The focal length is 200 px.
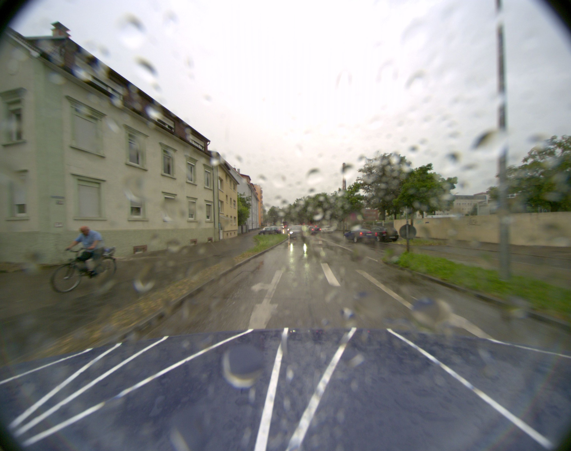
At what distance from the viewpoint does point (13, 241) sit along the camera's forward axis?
899 cm

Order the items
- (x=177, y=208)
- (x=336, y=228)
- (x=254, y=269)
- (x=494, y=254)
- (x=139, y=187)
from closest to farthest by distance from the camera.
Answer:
1. (x=254, y=269)
2. (x=494, y=254)
3. (x=139, y=187)
4. (x=177, y=208)
5. (x=336, y=228)

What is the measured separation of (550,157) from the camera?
12.8 metres

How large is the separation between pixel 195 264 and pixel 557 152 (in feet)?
74.6

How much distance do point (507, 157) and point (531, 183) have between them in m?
13.7

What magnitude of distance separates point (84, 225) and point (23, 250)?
228 cm

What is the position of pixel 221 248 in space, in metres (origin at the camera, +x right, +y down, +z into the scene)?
(-5.04, 1.62, 15.55)

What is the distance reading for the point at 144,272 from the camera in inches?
303

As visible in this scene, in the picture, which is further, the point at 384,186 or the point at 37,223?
the point at 384,186

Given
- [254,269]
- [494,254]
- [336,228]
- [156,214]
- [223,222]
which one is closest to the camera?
[254,269]

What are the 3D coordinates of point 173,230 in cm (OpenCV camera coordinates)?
(-874, 19, 1551)

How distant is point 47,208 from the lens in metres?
8.58

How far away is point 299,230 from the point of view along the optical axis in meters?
23.3

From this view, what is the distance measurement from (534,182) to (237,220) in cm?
3155

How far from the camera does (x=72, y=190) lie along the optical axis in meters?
9.45

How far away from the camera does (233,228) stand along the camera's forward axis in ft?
97.5

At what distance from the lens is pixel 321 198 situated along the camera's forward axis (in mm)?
40660

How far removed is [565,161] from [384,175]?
1946 centimetres

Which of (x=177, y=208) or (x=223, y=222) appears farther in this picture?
(x=223, y=222)

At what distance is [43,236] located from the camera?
8661mm

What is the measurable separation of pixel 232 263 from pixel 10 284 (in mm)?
6919

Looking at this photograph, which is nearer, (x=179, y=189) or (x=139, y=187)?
(x=139, y=187)

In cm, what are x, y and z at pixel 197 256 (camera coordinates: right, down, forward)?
(-526, 168, 1180)
